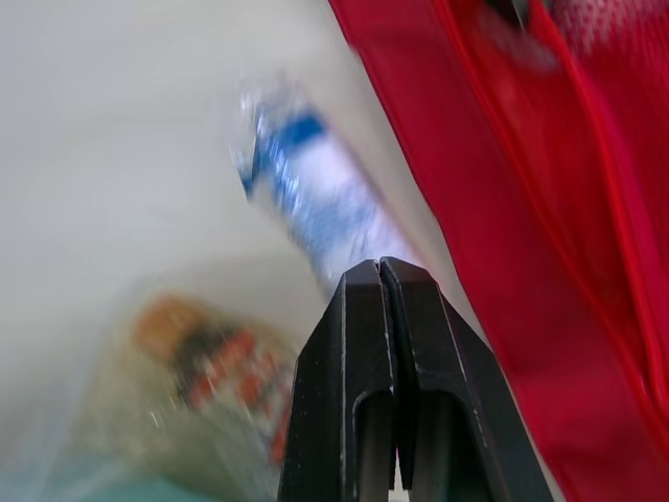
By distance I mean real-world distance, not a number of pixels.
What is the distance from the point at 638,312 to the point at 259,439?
4.27 inches

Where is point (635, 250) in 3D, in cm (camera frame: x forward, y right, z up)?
(11.3, 8.4, 0.1)

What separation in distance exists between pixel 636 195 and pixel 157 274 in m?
0.143

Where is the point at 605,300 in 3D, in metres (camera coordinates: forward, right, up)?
(0.114, 0.076, -0.014)

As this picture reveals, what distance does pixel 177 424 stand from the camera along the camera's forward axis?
117mm

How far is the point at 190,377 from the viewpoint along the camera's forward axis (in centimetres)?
11.0

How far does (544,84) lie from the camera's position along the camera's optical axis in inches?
4.84

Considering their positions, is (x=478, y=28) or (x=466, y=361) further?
(x=478, y=28)

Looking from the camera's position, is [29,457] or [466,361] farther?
[29,457]

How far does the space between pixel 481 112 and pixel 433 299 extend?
0.252 feet

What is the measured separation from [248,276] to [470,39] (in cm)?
10.1

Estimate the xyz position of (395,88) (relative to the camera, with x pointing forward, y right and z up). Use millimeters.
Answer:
(129, 19, 52)

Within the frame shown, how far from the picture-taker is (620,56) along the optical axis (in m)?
0.122

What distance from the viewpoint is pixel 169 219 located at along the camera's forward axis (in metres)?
0.127

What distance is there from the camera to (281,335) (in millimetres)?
123

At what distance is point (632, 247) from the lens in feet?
0.372

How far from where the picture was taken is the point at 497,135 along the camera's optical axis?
12.3 cm

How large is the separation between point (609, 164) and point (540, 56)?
0.039 m

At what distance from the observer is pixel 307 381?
0.061 metres
